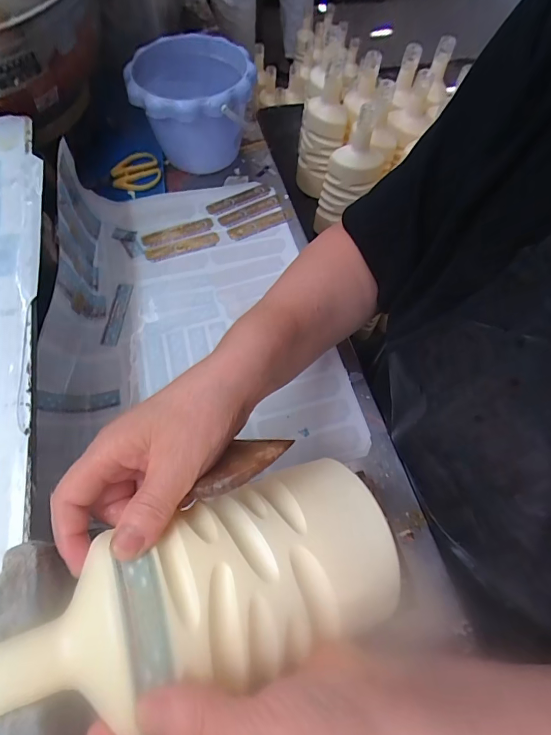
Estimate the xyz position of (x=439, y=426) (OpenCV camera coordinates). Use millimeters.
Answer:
(116, 42, 285)

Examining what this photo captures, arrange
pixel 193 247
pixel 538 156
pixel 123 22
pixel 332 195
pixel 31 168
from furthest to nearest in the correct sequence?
1. pixel 332 195
2. pixel 123 22
3. pixel 193 247
4. pixel 31 168
5. pixel 538 156

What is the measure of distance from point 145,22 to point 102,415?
0.634 m

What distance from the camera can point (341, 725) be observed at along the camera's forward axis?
0.180 metres

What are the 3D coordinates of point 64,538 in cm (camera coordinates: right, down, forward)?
(-11.8, 9.5, 22.6)

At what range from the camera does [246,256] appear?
51.3cm

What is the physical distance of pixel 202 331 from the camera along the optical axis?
0.458m

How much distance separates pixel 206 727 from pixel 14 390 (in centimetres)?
23.3

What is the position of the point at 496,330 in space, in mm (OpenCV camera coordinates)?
(130, -22, 239)

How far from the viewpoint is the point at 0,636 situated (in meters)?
0.197

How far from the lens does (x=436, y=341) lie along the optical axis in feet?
0.916

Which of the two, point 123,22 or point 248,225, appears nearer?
point 248,225

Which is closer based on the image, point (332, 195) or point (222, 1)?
point (332, 195)

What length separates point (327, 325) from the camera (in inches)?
13.12

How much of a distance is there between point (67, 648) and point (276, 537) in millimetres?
115

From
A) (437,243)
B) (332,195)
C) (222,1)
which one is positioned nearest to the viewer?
(437,243)

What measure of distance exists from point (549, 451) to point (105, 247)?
1.637 feet

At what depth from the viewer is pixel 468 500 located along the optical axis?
28.0cm

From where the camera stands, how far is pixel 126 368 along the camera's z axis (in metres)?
0.433

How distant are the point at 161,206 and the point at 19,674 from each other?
507 millimetres

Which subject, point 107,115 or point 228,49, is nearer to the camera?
point 228,49

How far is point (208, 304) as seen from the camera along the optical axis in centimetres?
46.8

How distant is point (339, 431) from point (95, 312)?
30.2cm
